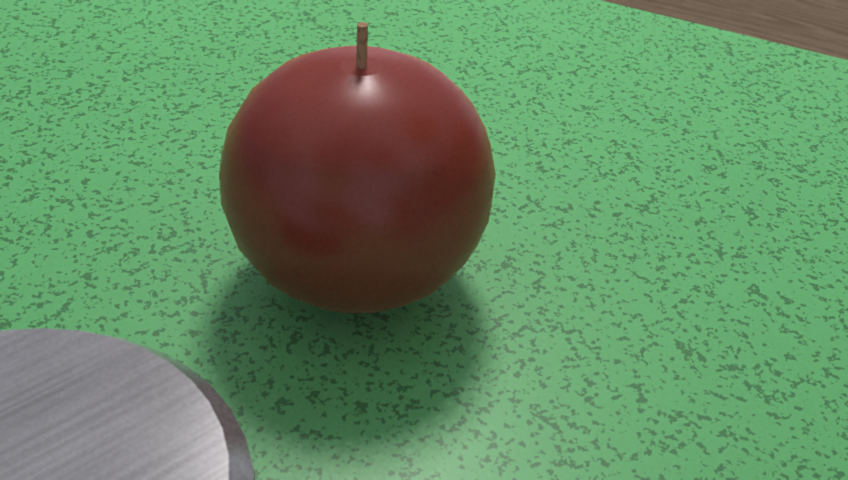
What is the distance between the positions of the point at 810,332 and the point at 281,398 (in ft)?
0.444

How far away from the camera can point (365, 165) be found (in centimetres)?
21.5

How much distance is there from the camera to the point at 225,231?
278 mm

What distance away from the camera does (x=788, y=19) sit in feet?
6.476

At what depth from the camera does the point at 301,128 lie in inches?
8.58

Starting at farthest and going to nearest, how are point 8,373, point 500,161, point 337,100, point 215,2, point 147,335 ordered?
point 215,2
point 500,161
point 147,335
point 337,100
point 8,373

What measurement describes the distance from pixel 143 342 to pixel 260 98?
0.065 m

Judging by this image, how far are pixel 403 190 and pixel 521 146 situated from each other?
11.4cm

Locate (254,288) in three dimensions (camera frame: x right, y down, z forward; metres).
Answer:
(-0.044, 0.012, 0.260)

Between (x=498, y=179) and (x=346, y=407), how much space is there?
0.105 m

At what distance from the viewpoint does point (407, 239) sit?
8.69 inches

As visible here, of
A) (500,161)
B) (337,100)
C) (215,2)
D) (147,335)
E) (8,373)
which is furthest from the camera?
(215,2)

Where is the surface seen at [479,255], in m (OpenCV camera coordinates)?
(0.015, 0.004, 0.277)

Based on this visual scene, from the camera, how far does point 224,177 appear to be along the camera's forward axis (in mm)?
234

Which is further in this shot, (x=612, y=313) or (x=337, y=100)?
(x=612, y=313)

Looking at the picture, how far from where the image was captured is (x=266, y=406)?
228 mm

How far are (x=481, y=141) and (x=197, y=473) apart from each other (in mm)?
104

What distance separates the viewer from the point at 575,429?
22.8cm

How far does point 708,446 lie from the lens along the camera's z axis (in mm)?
226

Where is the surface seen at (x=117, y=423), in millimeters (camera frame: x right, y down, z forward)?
(-53, 32, 175)

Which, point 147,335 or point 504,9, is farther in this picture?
point 504,9

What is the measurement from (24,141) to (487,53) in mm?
164

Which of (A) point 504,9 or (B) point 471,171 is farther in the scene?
(A) point 504,9
